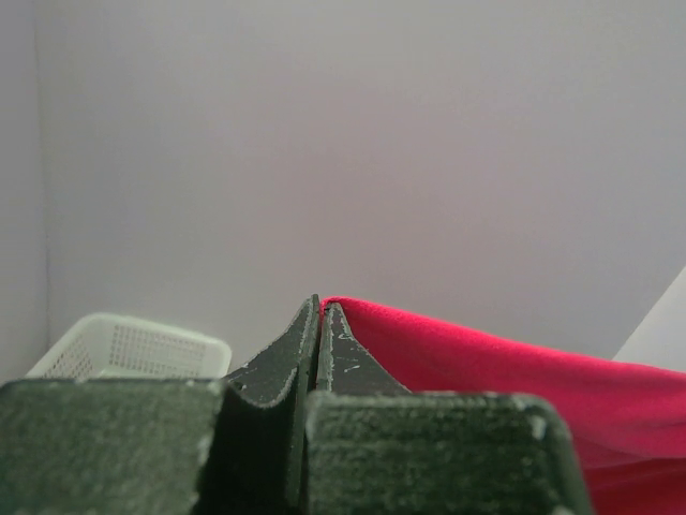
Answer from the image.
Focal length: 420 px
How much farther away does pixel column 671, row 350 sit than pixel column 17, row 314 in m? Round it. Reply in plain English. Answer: Depth difference is 0.23 m.
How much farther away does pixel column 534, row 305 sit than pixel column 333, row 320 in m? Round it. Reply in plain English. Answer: Depth difference is 0.75 m.
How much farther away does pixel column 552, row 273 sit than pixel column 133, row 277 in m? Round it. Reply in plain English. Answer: Depth difference is 0.11 m.
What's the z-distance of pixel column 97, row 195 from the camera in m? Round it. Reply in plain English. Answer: The camera is 0.65 m from pixel column 97, row 195.
